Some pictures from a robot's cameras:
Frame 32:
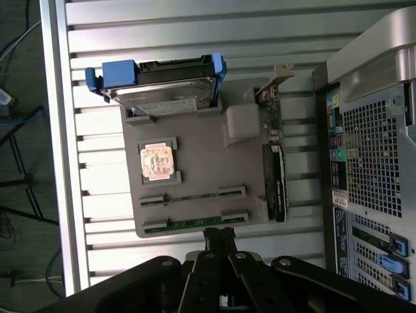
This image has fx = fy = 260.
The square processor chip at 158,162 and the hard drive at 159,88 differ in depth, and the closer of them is the hard drive.
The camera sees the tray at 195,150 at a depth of 35.9 centimetres.
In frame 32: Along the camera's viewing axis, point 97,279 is 37.0 centimetres out.
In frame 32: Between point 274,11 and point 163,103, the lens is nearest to point 163,103.
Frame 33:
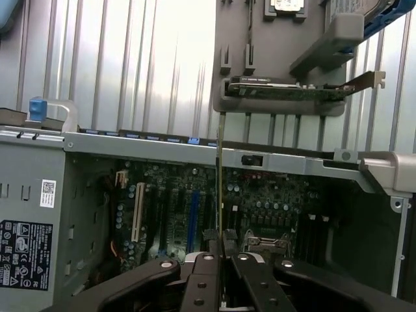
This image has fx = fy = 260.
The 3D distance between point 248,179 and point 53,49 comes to 36.1 centimetres.
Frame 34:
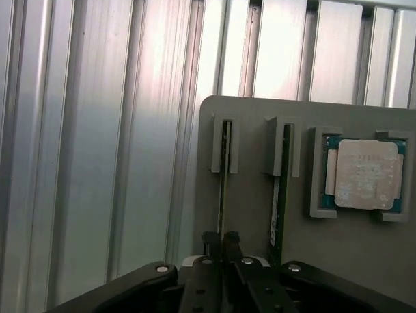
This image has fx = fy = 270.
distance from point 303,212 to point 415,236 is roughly 7.9 centimetres
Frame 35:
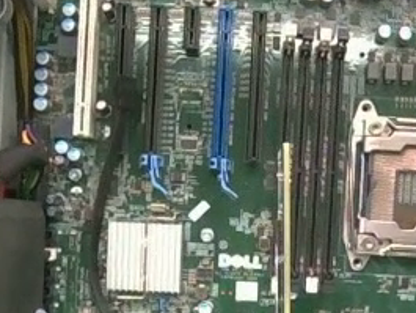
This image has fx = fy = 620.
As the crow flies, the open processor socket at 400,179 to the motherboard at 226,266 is 11.9 centimetres.
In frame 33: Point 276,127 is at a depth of 40.5 centimetres.
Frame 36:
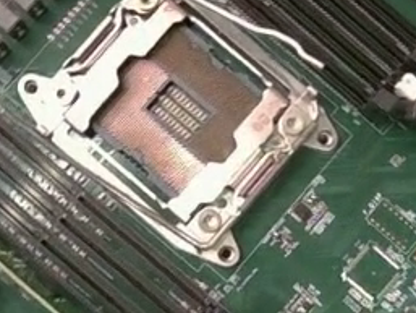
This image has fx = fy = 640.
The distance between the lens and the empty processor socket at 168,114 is 24.1 centimetres.
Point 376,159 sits 23.7 centimetres from the camera.
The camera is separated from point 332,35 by 24.2 centimetres.
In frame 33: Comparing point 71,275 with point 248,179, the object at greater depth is point 248,179.
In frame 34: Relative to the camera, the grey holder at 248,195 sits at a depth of 17.7 centimetres.
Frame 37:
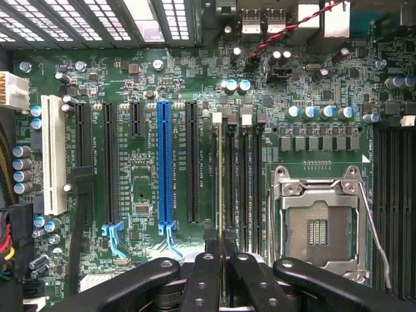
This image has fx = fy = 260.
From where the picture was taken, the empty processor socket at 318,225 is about 19.7 centimetres away.
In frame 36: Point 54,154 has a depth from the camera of 24.0 centimetres.
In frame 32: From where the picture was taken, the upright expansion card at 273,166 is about 29.0 centimetres away.
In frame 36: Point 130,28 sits 24.4 centimetres from the camera.
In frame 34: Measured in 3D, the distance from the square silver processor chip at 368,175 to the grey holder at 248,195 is 7.5 centimetres.
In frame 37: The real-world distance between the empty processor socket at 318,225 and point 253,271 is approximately 12.2 centimetres.
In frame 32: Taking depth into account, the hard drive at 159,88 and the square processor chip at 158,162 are 14.4 centimetres apart.
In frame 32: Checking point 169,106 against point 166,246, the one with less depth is point 169,106.
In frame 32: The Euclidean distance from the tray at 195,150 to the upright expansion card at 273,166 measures 11.7 centimetres.
